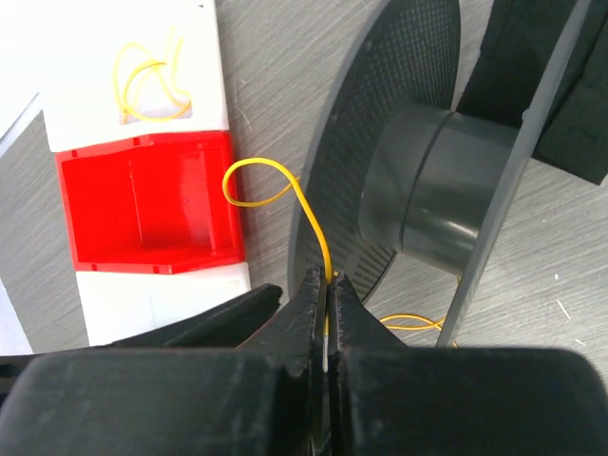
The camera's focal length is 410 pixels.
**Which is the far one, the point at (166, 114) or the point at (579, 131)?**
the point at (166, 114)

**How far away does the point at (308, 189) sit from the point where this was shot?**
~14.7 centimetres

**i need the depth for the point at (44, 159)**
~57.2 centimetres

